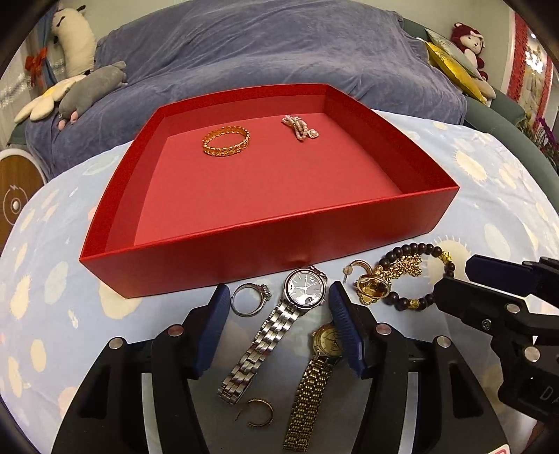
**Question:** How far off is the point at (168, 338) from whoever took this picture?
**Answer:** 2.7 inches.

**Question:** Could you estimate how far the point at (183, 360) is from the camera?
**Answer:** 2.4 inches.

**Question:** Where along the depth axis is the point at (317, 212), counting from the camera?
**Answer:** 3.8 inches.

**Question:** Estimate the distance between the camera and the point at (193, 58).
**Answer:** 28.6 inches.

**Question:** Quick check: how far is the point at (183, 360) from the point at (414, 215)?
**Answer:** 5.7 inches.

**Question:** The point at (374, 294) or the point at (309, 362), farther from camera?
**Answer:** The point at (374, 294).

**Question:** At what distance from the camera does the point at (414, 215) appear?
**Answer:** 4.7 inches.

